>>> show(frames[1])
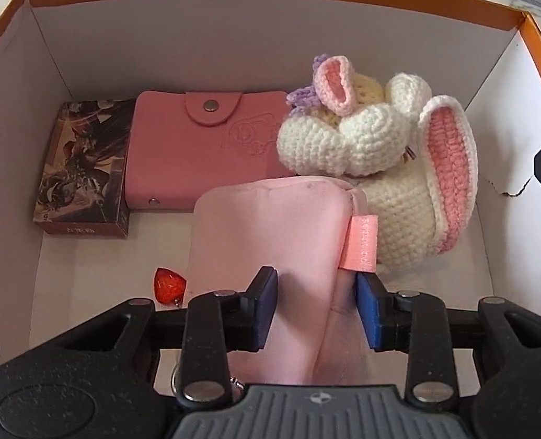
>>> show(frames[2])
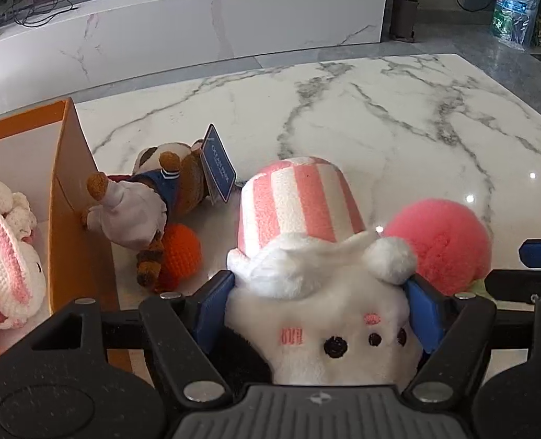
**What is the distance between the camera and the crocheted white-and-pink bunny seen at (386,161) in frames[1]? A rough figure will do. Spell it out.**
One hundred eighty-two millimetres

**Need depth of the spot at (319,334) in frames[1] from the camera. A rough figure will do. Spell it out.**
One hundred thirty-six millimetres

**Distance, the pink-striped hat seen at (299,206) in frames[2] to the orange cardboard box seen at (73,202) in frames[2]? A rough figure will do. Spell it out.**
One hundred sixty millimetres

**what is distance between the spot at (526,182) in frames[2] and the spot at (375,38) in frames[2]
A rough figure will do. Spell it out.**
One thousand five hundred twenty-three millimetres

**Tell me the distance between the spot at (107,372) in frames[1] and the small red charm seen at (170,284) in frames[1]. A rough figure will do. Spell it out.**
One hundred fifty-two millimetres

